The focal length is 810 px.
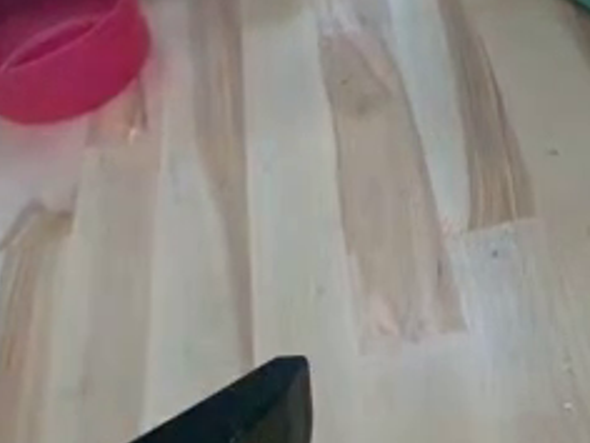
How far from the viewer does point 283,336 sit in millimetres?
344

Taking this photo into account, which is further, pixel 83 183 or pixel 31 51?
pixel 31 51

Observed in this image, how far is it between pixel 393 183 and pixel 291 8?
0.171 metres

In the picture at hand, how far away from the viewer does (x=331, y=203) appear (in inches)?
15.18

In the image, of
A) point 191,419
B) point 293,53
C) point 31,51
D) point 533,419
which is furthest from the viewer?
point 31,51

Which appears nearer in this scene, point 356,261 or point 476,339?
point 476,339

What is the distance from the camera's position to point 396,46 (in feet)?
1.473

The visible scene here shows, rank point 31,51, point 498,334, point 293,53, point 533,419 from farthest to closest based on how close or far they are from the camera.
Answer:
point 31,51, point 293,53, point 498,334, point 533,419

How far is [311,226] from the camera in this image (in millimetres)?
380

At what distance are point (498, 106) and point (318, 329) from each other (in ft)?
0.473

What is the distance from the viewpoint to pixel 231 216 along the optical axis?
40.1 centimetres

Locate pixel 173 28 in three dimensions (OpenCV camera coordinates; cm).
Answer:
(-7.0, -11.7, 52.8)

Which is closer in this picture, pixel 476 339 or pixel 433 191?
pixel 476 339

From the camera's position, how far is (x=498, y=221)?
34.5 cm

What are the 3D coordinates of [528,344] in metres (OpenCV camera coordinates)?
(0.089, 0.047, 0.301)

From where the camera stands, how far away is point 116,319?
0.382 meters

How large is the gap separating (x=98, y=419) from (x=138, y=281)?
6.9 cm

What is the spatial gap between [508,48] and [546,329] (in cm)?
17.6

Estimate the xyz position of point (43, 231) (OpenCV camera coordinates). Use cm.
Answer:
(-12.0, 0.6, 43.7)

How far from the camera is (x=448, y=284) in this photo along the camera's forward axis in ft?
1.090

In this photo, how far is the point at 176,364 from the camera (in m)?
0.353

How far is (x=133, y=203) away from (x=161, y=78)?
0.098 meters

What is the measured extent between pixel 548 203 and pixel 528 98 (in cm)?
7.0
